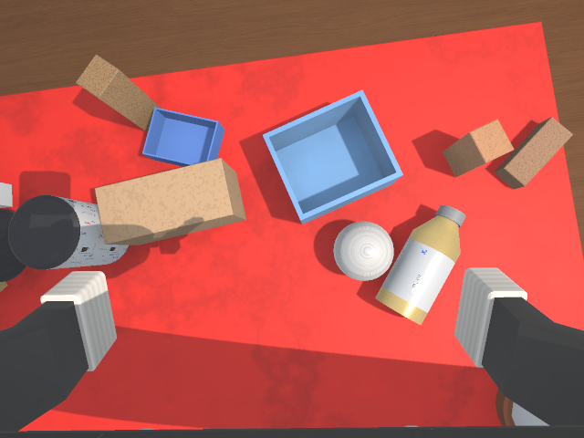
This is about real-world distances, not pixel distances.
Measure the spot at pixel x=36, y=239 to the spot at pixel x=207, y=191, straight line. 17 centimeters
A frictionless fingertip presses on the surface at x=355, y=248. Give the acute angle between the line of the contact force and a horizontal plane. 67°
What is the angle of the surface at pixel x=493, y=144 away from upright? 90°
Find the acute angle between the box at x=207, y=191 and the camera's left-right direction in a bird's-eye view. 13°
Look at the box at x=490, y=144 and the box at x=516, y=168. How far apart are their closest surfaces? 2 centimeters
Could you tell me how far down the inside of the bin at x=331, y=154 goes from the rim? 6 centimeters
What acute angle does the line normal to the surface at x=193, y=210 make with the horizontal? 90°
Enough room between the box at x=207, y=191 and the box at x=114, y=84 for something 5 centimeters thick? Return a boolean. True
